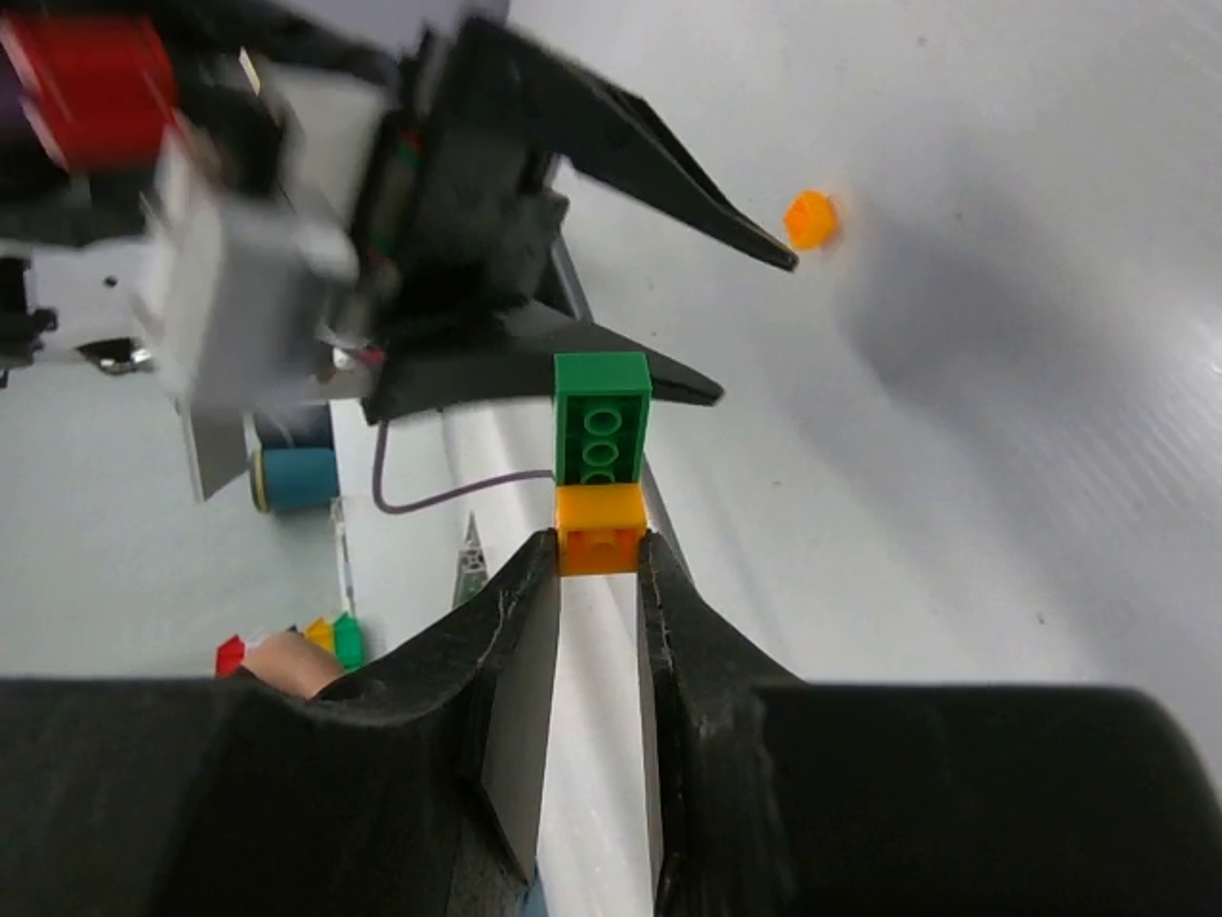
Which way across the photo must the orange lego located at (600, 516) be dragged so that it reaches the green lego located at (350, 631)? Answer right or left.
left
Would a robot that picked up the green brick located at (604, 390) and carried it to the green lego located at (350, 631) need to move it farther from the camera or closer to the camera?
farther
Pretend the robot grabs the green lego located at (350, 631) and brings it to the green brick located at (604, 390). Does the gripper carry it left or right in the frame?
right
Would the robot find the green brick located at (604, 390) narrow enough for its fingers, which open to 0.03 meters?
yes
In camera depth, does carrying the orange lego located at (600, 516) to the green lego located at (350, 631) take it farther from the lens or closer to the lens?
farther
